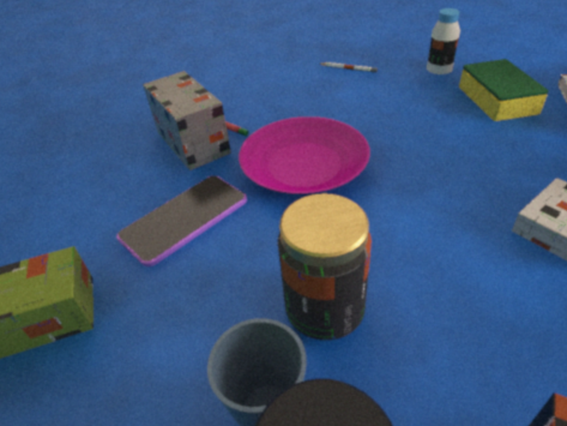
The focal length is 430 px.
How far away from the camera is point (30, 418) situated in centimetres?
35.5

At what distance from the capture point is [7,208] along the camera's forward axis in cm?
55.3

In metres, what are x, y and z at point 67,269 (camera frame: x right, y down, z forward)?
(-0.199, 0.052, 0.401)

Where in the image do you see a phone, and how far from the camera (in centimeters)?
[180,220], 50.1 centimeters

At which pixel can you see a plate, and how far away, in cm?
[303, 155], 58.3 cm

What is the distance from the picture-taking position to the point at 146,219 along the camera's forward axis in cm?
50.7

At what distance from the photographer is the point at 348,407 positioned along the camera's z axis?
0.656 ft

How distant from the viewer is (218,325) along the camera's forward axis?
15.93 inches

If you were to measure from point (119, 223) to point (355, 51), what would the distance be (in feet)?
1.829

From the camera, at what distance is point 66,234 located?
20.05 inches

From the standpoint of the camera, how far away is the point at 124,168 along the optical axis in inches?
23.54

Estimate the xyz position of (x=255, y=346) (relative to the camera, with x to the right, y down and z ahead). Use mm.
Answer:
(-21, 99, 325)

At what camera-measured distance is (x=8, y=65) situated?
895 millimetres

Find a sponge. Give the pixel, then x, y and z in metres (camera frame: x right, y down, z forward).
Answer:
(502, 89), at (0.308, -0.173, 0.606)
